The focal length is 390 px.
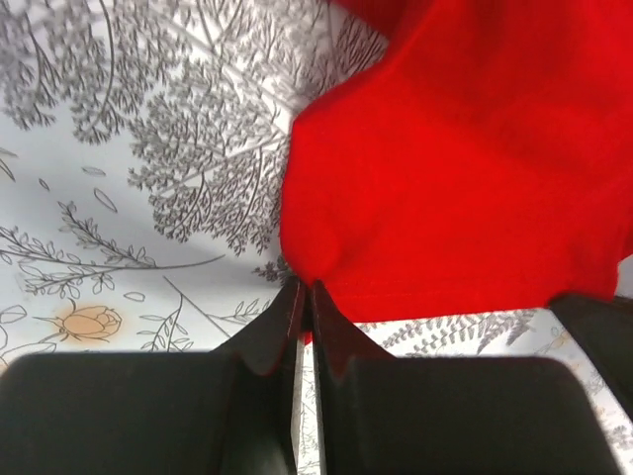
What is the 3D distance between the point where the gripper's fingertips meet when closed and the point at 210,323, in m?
0.040

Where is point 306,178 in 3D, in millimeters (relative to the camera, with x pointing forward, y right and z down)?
(125, -1, -20)

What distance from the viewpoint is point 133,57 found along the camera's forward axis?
3.84 inches

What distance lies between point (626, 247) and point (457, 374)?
7.76 inches

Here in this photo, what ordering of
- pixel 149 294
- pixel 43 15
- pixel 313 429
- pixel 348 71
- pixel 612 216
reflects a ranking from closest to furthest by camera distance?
1. pixel 43 15
2. pixel 348 71
3. pixel 149 294
4. pixel 612 216
5. pixel 313 429

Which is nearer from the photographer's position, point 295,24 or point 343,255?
point 295,24

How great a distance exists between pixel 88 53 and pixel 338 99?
66 mm

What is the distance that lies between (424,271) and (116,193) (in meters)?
0.121

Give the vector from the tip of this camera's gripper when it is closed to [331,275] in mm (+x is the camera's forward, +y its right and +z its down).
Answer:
(1, 10, -5)

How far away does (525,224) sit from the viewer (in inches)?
6.27

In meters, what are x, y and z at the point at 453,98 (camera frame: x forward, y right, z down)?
(0.119, 0.045, -0.044)

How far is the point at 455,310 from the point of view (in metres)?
0.180

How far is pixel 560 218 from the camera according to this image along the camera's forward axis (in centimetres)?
16.1

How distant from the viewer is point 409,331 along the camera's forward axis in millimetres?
185

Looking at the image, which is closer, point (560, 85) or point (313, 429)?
point (560, 85)

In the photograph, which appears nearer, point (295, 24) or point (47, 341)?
point (295, 24)

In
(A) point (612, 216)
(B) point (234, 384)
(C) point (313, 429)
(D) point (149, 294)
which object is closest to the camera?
(B) point (234, 384)

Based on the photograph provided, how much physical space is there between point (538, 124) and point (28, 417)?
5.89 inches

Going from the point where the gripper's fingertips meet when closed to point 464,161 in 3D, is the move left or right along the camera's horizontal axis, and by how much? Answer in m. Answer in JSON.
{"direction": "right", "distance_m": 0.056}

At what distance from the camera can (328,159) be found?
12.3 cm

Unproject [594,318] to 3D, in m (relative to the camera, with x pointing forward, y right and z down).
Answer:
(0.175, 0.131, 0.035)

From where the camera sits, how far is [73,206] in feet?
0.377

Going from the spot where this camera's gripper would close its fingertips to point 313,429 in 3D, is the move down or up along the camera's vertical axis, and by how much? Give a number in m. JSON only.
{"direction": "down", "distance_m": 0.085}

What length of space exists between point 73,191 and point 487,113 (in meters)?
0.130

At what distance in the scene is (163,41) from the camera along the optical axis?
0.097 metres

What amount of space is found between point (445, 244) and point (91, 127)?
0.131 m

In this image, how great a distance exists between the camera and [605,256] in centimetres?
17.3
